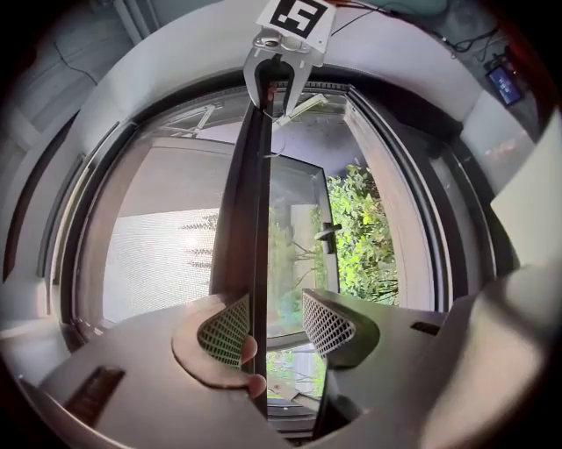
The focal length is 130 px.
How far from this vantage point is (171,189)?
361mm

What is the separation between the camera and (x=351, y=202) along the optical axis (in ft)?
1.795

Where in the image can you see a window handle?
[330, 231]

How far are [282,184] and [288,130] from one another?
22.0 centimetres

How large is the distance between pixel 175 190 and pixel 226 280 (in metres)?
0.430

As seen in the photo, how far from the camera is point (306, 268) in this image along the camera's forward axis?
44.9cm

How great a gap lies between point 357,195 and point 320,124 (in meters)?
0.326

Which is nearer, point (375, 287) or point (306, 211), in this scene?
point (375, 287)

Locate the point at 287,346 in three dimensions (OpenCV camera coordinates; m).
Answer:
(0.022, 0.346, 0.296)

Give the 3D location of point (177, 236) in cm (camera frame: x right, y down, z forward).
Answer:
(-29.1, 3.4, 32.7)

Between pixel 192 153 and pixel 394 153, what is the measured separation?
618 millimetres

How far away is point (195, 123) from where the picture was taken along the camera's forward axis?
1.176 ft

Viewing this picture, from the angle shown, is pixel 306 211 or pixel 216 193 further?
pixel 306 211

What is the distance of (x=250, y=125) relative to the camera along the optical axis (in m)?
0.154

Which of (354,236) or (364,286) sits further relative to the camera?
(354,236)

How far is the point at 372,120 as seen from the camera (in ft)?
0.669

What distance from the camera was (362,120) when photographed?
249mm

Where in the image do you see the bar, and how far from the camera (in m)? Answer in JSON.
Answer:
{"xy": [250, 202], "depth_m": 0.120}

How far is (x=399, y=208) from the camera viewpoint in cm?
20.5
